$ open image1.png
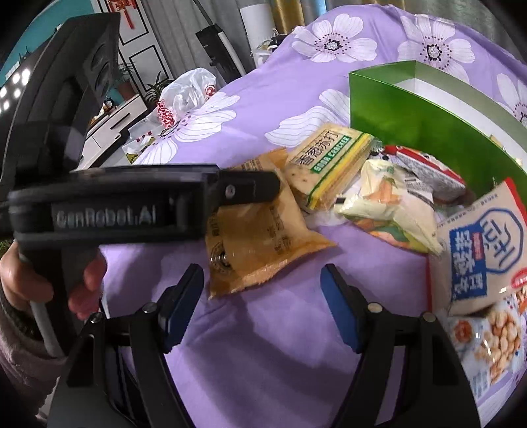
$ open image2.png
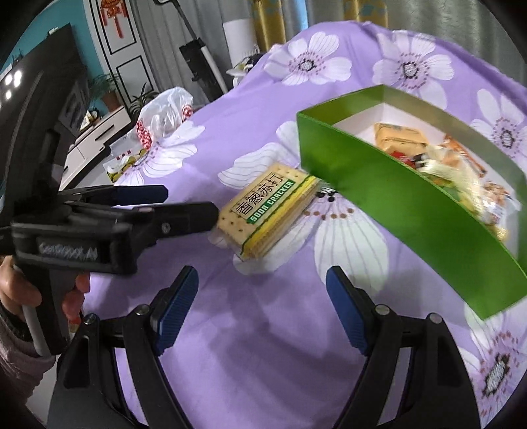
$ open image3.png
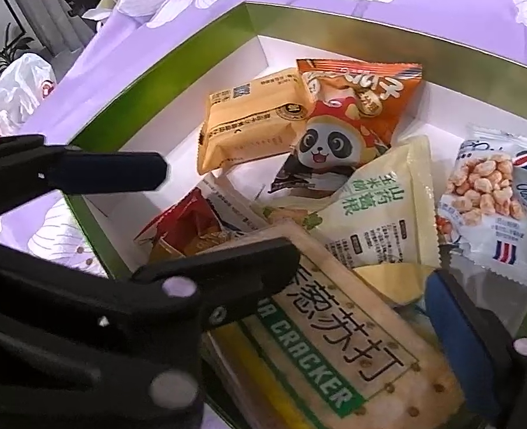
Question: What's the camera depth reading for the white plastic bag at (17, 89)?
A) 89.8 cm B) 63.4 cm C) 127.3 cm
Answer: B

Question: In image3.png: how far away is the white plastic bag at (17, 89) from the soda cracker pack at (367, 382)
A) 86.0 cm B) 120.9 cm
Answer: A

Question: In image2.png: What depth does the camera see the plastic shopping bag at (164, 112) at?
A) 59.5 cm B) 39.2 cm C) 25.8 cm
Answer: A

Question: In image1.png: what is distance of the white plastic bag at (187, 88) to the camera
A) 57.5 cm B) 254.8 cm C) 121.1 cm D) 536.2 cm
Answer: A

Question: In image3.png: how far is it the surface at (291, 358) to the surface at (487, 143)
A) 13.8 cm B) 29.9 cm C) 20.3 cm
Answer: A

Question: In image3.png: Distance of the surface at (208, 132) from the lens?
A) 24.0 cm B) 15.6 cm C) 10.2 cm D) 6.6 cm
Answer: A

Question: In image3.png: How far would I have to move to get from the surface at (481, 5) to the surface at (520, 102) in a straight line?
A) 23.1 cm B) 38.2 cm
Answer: A

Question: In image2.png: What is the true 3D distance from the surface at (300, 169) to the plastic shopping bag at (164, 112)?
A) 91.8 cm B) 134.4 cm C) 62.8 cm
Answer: C

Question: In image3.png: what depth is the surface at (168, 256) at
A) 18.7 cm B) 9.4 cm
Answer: A

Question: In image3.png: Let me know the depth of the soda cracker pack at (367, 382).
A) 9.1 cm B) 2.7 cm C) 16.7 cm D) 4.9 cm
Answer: A

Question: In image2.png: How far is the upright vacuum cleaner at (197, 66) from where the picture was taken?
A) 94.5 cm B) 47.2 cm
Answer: A

